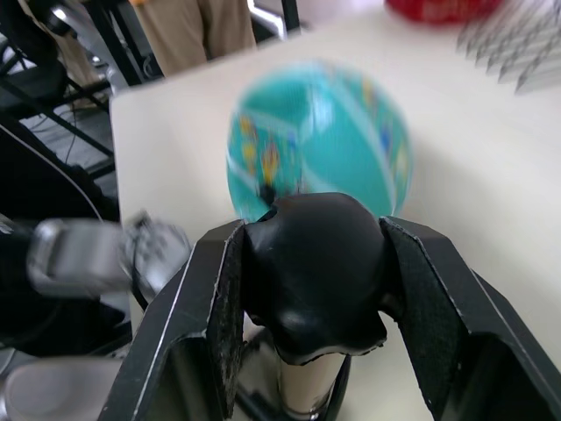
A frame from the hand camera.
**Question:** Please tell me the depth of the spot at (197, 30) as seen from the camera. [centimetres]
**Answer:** ~109.4cm.

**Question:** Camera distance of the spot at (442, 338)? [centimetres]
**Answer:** ~6.3cm.

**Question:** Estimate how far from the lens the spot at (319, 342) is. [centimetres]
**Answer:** ~7.3cm.

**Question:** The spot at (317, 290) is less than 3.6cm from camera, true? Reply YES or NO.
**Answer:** NO.

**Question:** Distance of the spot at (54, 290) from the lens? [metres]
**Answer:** ~0.279m.

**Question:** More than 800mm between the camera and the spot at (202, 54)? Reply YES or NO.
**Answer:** YES.

